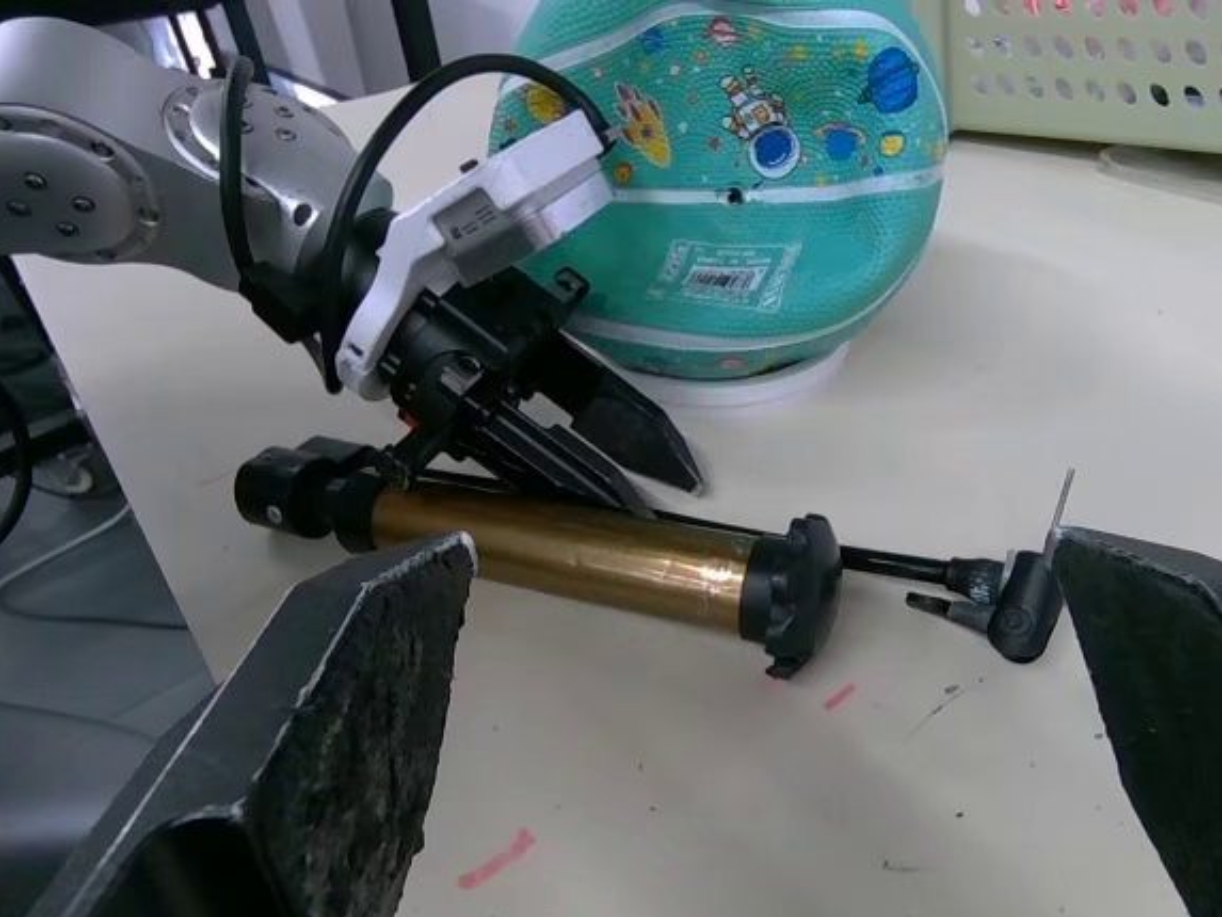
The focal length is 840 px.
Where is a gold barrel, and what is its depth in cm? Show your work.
Position in the image: (668, 570)
Endpoints: (552, 593), (569, 505)
Apparent size = sqrt((569 - 552)^2 + (593 - 505)^2) = 90 px
Actual size: about 2.8 cm
Depth = focal length * actual size / apparent size = 840 * 2.8 / 90 = 26.1 cm
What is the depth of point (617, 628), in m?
0.254
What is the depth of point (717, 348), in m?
0.300
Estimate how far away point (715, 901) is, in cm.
19.1
